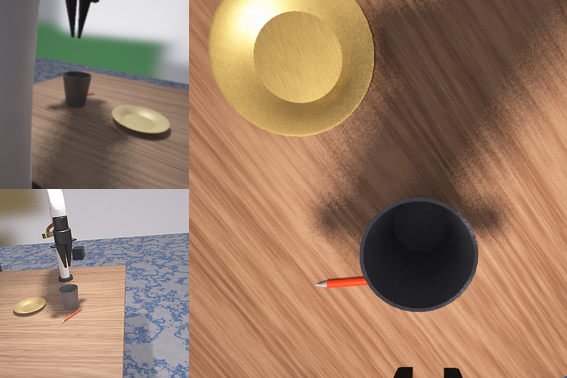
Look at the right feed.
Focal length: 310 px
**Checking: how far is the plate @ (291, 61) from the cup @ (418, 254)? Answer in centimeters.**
23.5 cm

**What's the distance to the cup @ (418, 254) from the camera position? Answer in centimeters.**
32.4 cm

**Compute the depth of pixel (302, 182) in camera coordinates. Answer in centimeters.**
34.6 cm

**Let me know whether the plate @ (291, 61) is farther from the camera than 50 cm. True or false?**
false

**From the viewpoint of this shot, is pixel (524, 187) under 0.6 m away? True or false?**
true

